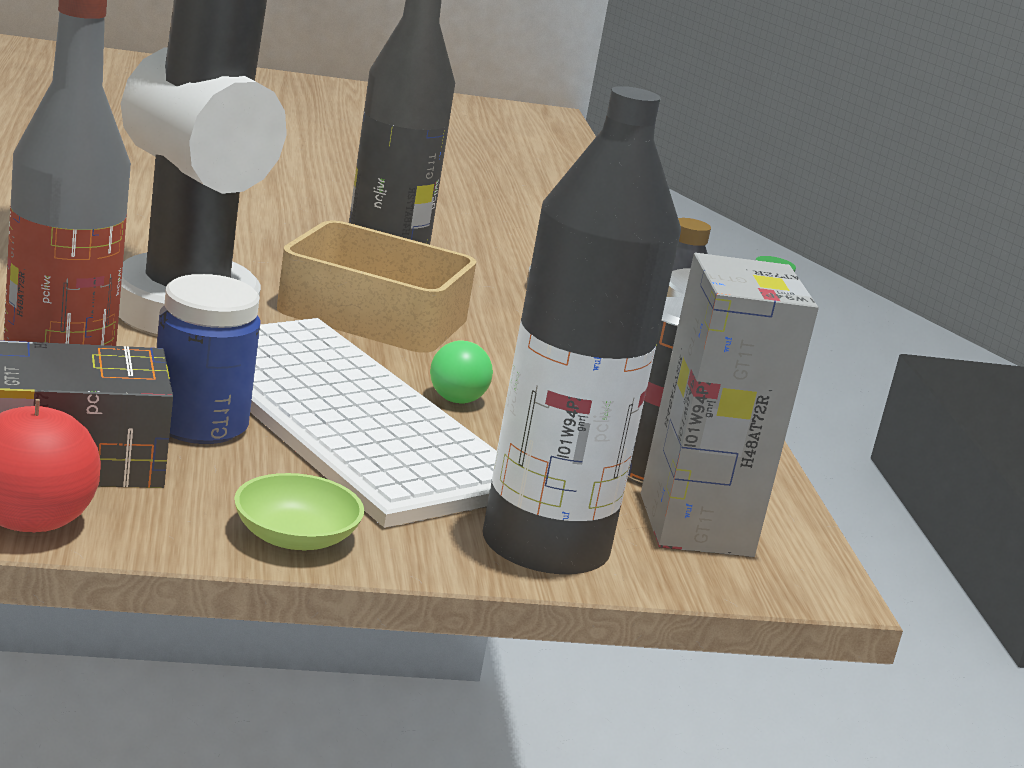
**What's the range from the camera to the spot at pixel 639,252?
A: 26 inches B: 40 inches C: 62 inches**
B

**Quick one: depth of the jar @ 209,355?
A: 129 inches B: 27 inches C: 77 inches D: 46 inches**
D

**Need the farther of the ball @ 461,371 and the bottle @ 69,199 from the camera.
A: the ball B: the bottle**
A

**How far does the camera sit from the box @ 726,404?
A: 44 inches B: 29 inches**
A

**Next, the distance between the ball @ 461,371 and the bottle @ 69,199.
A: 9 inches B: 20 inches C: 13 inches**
C

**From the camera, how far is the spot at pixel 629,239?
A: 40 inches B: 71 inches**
A

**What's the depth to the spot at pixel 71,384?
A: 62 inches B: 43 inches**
B

